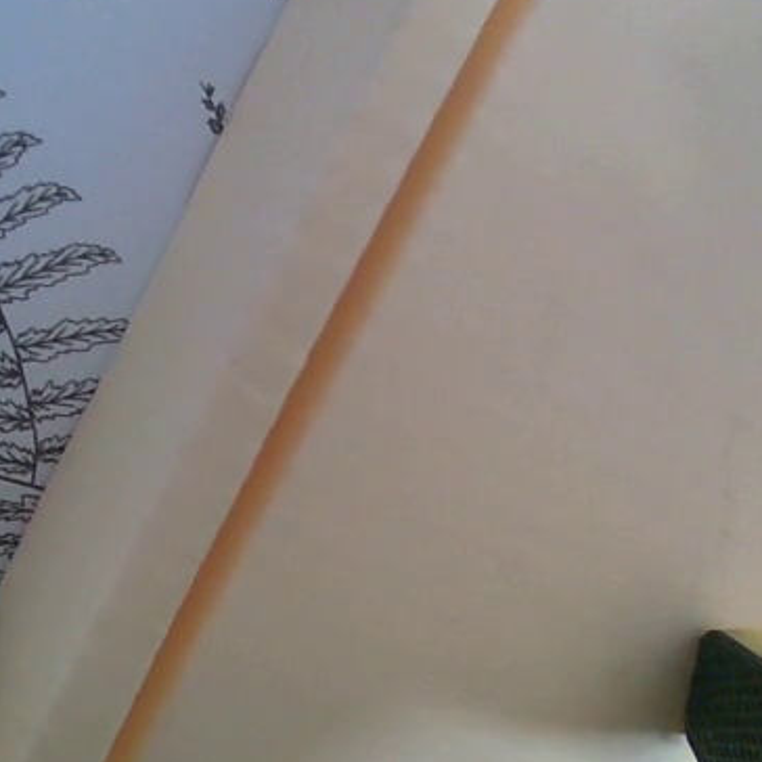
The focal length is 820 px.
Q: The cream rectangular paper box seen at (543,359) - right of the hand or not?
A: yes
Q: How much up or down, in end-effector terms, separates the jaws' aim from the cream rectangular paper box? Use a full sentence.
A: The gripper-frame vertical offset from the gripper line to the cream rectangular paper box comes out to 0.036 meters up.
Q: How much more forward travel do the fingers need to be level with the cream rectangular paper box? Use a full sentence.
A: Along the tool axis, the cream rectangular paper box sits beyond the tool tip by 0.007 meters.
